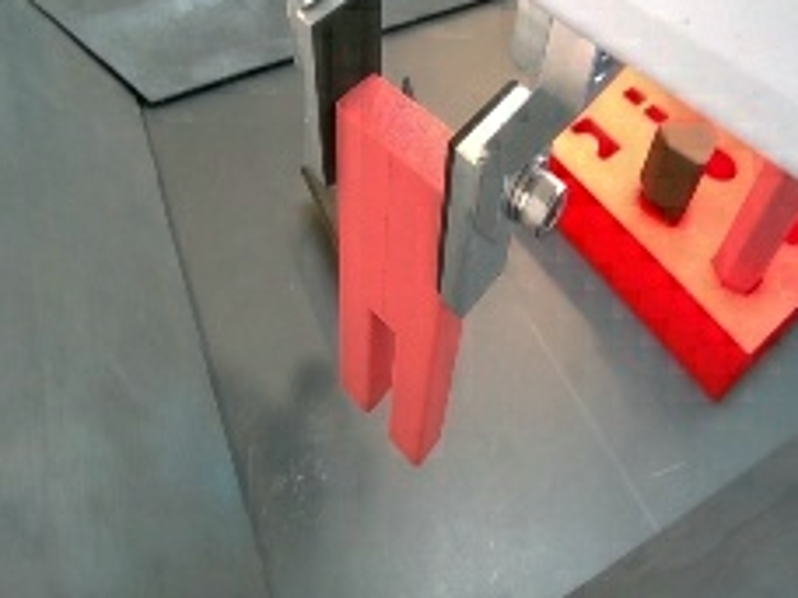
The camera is 14.1 in above the tabletop.
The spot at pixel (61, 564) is 3.7 in above the tabletop.
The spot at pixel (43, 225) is 3.4 in above the tabletop.
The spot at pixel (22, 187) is 3.7 in above the tabletop.
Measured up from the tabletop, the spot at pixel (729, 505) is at 0.8 in.
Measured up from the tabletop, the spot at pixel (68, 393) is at 3.3 in.
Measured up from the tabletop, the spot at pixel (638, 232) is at 1.9 in.
